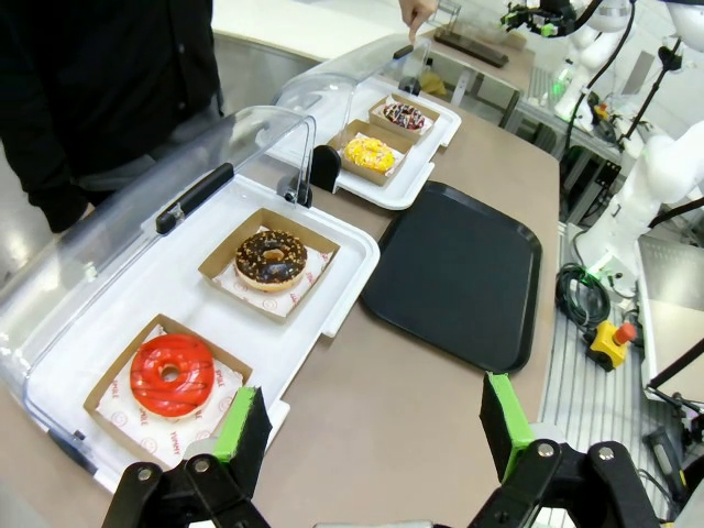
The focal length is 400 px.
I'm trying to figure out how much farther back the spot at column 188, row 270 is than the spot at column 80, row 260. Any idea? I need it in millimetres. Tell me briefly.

The spot at column 188, row 270 sits 231 millimetres further back.

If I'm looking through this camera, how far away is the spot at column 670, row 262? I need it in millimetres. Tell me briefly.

870 millimetres or so.

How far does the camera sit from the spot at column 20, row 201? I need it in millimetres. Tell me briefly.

Around 1536 millimetres.

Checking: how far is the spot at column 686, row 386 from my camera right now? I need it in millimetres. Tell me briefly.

The depth is 615 millimetres.

